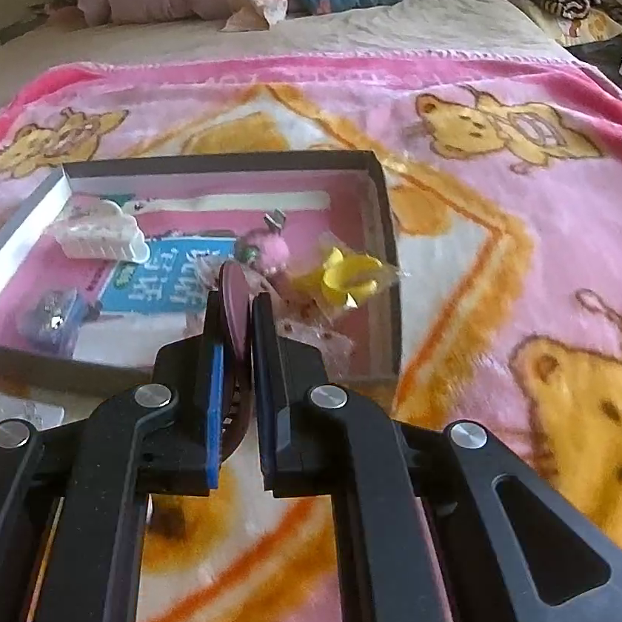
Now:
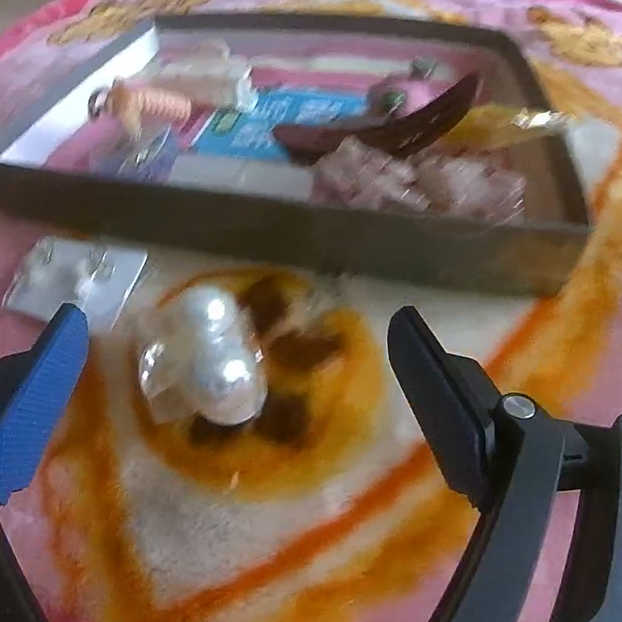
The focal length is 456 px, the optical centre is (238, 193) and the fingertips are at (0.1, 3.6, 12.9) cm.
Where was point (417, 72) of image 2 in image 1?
[272, 227]
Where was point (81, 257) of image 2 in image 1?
[18, 411]
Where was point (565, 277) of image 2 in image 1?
[388, 405]
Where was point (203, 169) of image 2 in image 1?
[103, 332]
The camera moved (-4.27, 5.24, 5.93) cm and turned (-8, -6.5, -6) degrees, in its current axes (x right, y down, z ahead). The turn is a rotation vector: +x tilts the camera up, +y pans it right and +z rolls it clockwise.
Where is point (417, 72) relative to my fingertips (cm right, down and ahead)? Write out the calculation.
In image 1: (272, 227)
Lens distortion: too large to triangulate
Estimated depth ≈ 23.1 cm
Right of the camera ≈ 9.9 cm
Down from the camera ≈ -6.6 cm
Offset = (right, down, depth) − fingertips = (9.9, -6.6, 23.1) − (0.1, 3.6, 12.9) = (9.8, -10.2, 10.2) cm
Would the fingertips close on that exact spot? no
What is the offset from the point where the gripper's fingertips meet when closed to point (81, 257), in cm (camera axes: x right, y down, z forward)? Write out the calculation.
In image 1: (18, 411)
Lens distortion: too large to triangulate
Estimated depth ≈ 18.4 cm
Right of the camera ≈ -6.7 cm
Down from the camera ≈ 2.7 cm
Offset = (right, down, depth) − fingertips = (-6.7, 2.7, 18.4) − (0.1, 3.6, 12.9) = (-6.8, -0.9, 5.5) cm
Would the fingertips close on that exact spot? no
